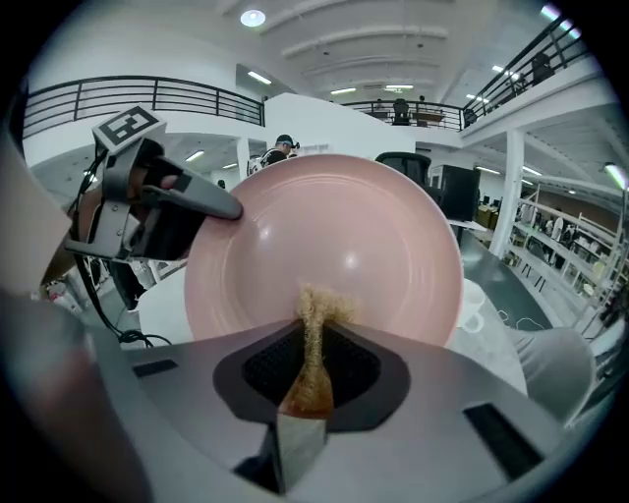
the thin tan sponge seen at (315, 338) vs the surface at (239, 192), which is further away The surface at (239, 192).
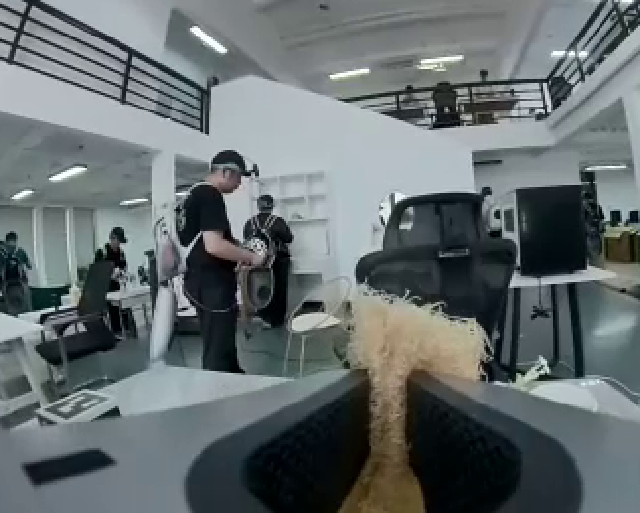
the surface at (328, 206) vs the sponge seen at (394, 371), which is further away The surface at (328, 206).
